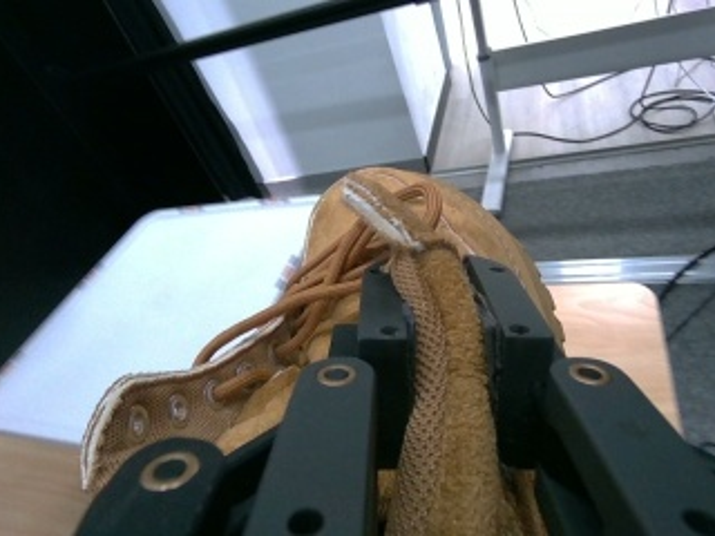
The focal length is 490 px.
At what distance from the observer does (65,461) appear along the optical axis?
56.8cm

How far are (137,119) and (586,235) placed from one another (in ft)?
4.369

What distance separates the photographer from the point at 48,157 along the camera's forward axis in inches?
55.25

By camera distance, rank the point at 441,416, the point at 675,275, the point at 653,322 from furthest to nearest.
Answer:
the point at 675,275 → the point at 653,322 → the point at 441,416

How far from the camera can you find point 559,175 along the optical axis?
160.6 cm

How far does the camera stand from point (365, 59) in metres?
1.634

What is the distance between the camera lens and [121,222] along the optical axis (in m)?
1.585

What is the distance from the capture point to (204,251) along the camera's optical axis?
18.19 inches

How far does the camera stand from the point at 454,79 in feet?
7.714

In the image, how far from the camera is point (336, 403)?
0.067 meters

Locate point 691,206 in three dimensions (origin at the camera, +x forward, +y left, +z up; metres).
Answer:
(1.315, -0.955, 0.176)

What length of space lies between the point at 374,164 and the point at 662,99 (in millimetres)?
1104

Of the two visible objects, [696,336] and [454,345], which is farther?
[696,336]

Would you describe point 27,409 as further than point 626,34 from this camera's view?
No

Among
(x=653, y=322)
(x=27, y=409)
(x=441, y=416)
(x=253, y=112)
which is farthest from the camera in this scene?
(x=253, y=112)

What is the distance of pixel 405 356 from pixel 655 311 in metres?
0.451

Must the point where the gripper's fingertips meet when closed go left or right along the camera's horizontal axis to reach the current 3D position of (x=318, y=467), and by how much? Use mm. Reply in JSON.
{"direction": "left", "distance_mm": 21}

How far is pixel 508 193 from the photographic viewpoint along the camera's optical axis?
1633 millimetres

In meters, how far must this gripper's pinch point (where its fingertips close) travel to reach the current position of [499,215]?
1.540

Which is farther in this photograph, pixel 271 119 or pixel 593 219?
pixel 271 119

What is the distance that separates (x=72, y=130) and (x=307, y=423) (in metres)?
1.653

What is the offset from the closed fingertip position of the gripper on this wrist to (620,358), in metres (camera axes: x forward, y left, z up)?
(0.308, -0.219, -0.075)

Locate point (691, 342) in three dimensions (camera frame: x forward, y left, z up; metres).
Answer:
(1.051, -0.763, -0.171)

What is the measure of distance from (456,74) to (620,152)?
3.424ft

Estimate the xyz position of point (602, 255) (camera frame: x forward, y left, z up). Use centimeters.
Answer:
(130.6, -68.3, 3.4)

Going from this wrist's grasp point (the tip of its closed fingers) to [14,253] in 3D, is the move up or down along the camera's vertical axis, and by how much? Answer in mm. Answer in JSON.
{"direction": "up", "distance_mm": 45}

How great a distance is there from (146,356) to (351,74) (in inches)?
59.30
